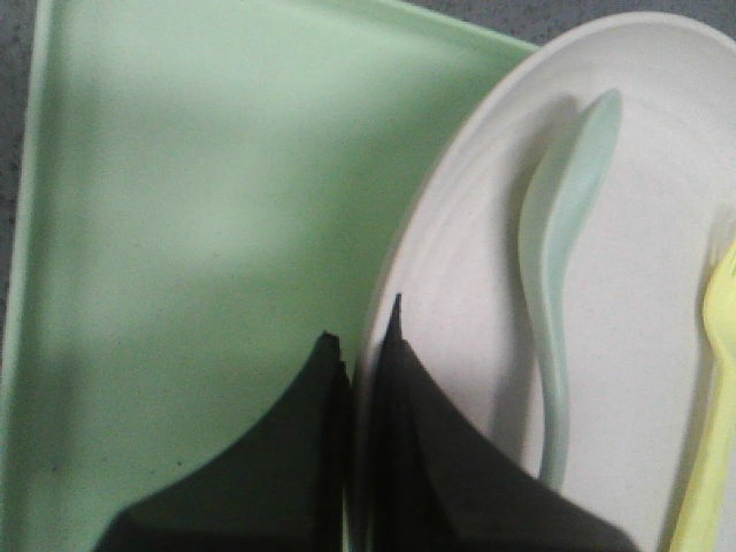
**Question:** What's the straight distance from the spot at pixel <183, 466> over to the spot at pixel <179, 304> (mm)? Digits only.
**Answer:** 45

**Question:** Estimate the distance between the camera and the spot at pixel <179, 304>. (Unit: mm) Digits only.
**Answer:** 165

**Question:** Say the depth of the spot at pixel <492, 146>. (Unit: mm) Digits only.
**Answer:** 168

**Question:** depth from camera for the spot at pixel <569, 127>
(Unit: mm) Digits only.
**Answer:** 177

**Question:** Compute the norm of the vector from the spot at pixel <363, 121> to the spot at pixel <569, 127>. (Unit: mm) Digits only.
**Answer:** 71

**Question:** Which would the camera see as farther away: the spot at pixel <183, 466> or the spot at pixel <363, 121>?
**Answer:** spot at pixel <363, 121>

